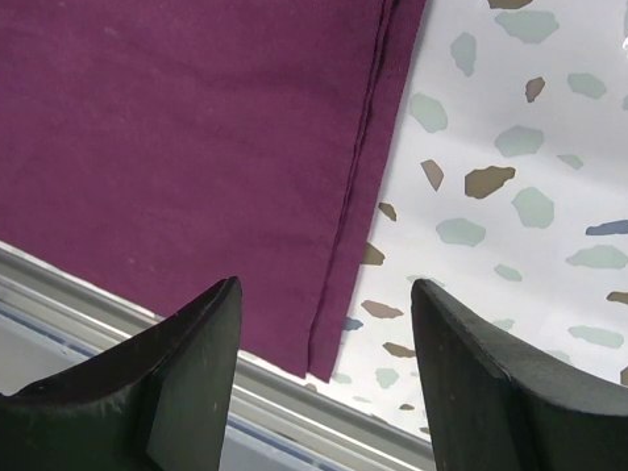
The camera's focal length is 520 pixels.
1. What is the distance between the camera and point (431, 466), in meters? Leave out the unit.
0.344
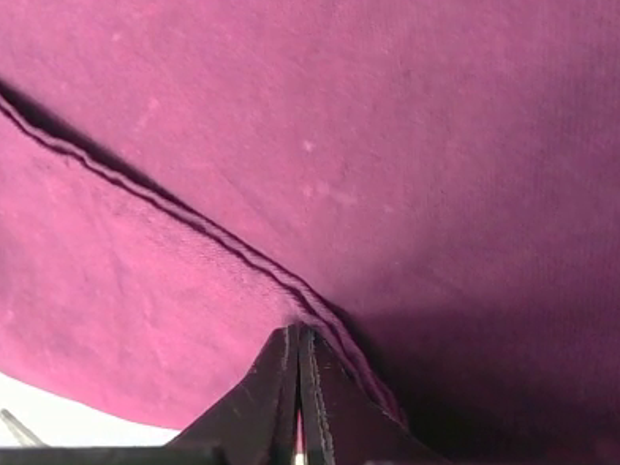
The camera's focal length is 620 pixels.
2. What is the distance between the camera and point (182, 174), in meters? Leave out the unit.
0.152
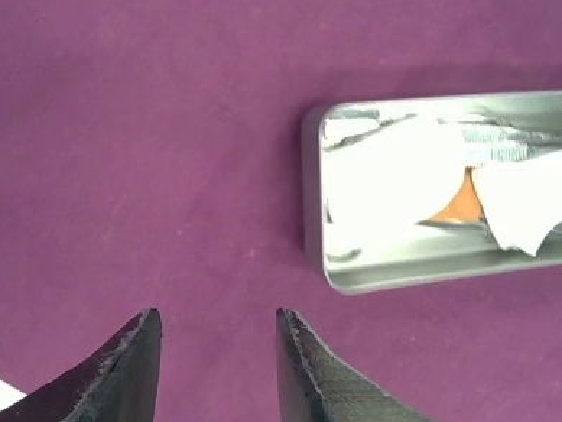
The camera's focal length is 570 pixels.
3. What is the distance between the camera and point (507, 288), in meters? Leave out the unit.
0.332
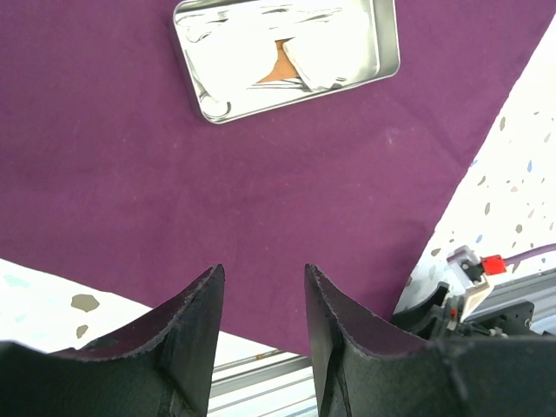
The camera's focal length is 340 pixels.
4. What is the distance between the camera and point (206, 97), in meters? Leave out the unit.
0.276
